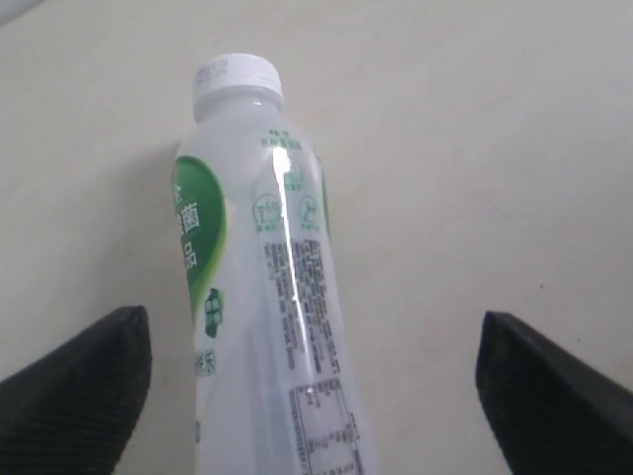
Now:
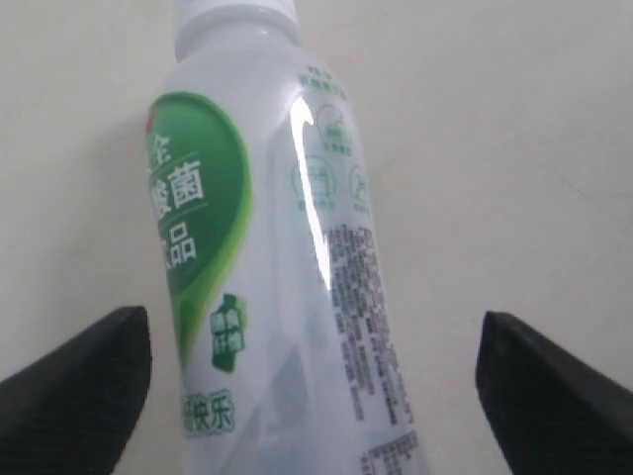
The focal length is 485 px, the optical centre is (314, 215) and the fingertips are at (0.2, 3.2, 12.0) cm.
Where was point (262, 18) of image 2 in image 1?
[256, 93]
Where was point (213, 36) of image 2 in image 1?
[222, 106]
